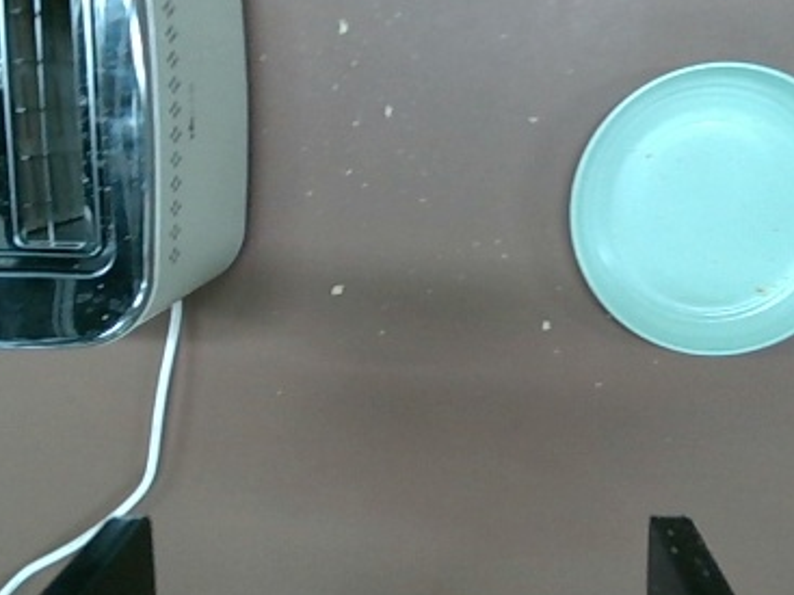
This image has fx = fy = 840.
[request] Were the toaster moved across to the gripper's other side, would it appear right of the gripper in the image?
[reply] yes
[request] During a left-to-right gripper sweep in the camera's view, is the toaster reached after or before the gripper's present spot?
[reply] before
